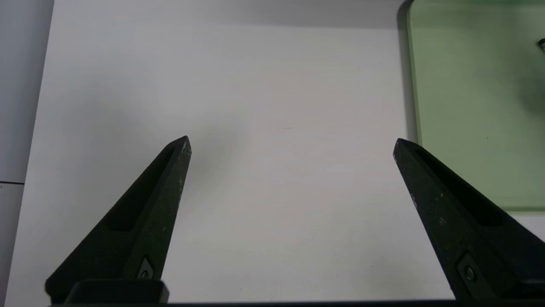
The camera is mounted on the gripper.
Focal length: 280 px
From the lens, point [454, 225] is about 8.1 centimetres away.
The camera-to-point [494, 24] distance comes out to 34.3 centimetres.
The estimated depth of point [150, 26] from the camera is 32.5 centimetres.
